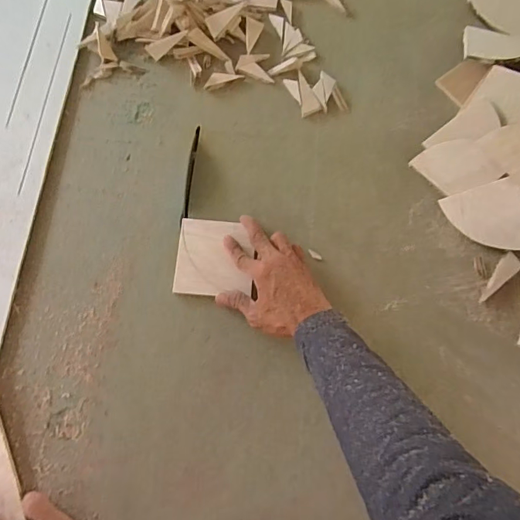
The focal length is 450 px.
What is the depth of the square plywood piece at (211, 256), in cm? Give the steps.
Endpoints: (176, 255), (253, 255)
Actual span ≈ 10.0 cm
Span in the image = 253 − 176 = 77 px
Distance = focal length × actual span ÷ span in the image = 450 × 10.0 ÷ 77 = 58.4 cm
